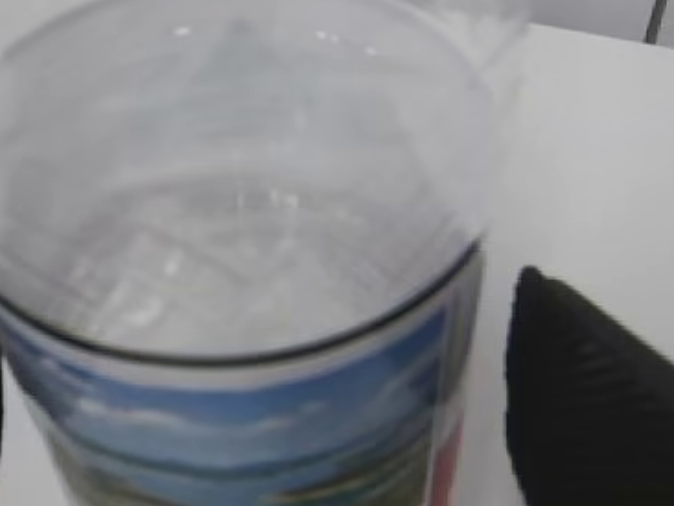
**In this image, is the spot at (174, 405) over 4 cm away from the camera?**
Yes.

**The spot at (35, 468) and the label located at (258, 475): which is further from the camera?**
spot at (35, 468)

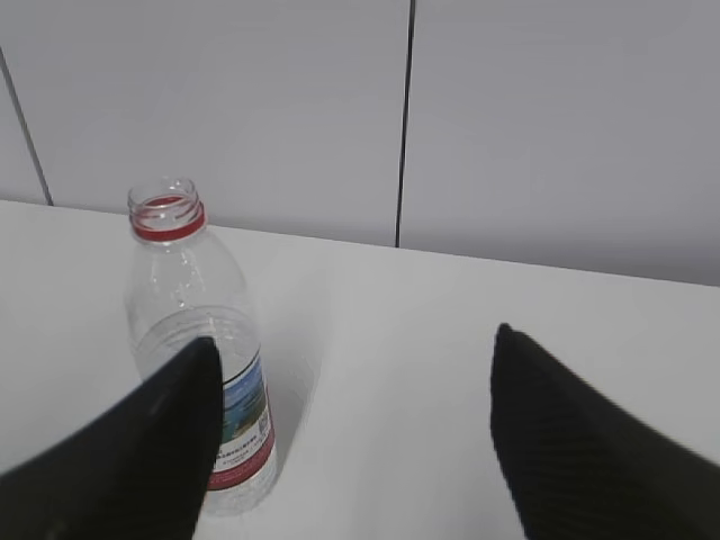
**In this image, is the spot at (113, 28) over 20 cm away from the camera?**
Yes.

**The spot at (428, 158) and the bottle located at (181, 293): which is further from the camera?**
spot at (428, 158)

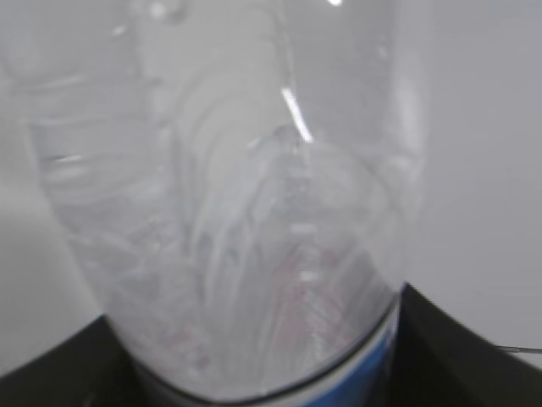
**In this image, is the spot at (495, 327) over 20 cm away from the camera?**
Yes.

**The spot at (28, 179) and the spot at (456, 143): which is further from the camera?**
spot at (456, 143)

